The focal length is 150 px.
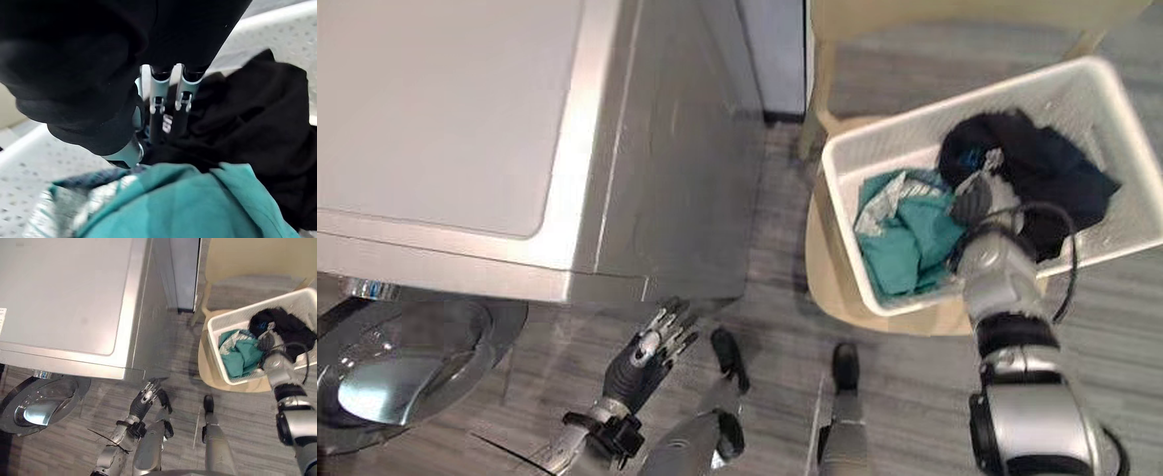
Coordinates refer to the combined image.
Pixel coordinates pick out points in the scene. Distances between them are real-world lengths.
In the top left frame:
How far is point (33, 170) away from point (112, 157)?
0.145 meters

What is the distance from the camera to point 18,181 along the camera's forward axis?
153 mm

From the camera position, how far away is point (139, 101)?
0.247 feet

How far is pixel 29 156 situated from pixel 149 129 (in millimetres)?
132

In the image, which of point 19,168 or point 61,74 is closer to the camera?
point 61,74

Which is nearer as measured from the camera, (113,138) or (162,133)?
(113,138)

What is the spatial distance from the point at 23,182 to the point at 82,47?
0.188 metres

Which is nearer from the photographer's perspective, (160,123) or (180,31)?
(180,31)

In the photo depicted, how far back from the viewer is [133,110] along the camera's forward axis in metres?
0.069

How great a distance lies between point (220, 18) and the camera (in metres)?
0.054

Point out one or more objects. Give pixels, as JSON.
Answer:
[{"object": "black garment", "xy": [257, 113]}, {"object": "teal garment", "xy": [198, 203]}]

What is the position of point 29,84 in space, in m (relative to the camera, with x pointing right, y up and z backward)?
(-0.031, 0.010, -0.037)

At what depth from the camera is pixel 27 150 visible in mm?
159

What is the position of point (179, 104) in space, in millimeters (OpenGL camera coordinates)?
(20, 16, -115)

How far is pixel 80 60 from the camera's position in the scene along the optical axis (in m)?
0.038

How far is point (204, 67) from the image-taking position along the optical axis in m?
0.084

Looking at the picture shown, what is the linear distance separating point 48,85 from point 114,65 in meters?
0.019

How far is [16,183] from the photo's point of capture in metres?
0.152
